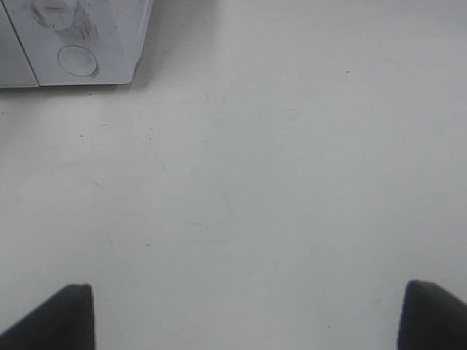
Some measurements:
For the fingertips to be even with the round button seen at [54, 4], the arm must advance 363 millimeters.
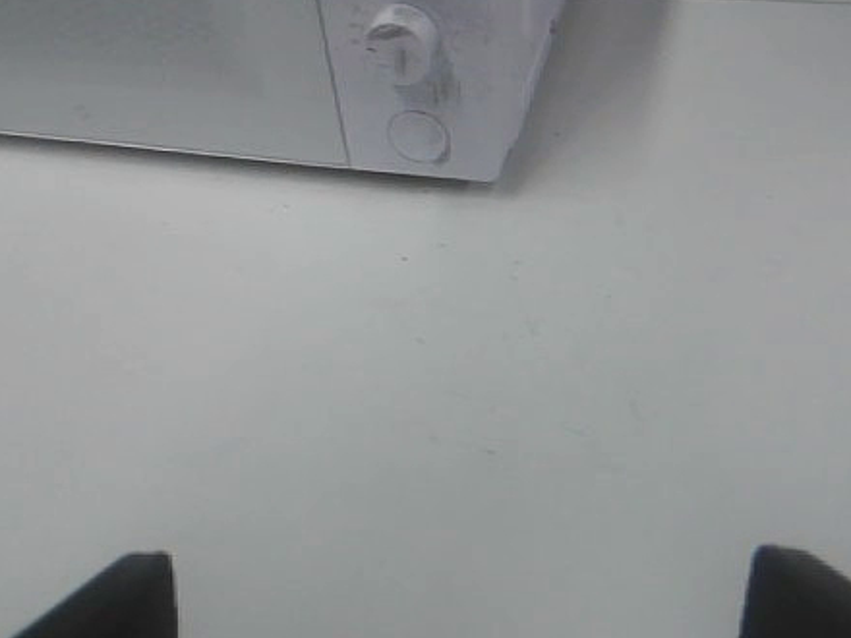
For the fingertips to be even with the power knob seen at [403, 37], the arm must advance 410 millimeters.
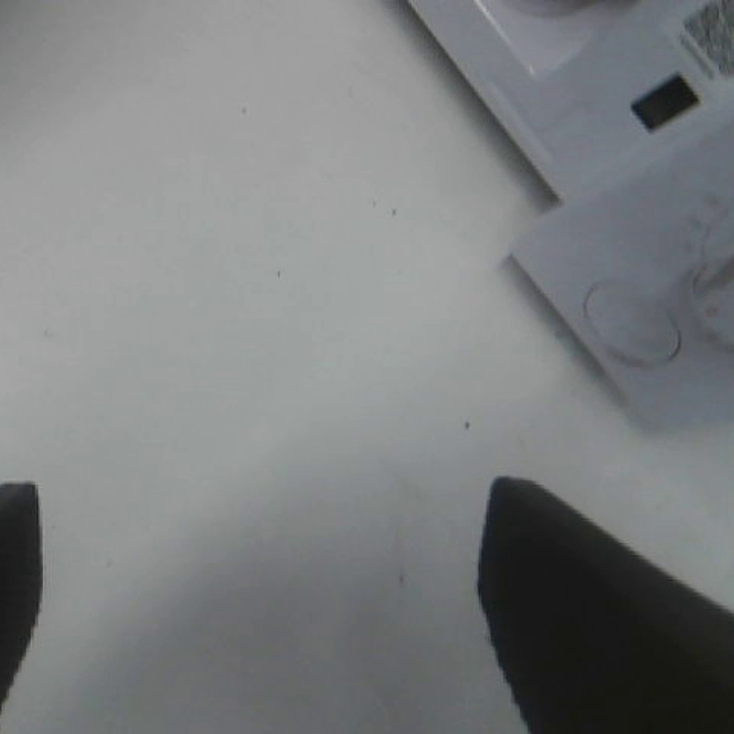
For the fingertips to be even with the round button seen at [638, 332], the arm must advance 143 millimeters.
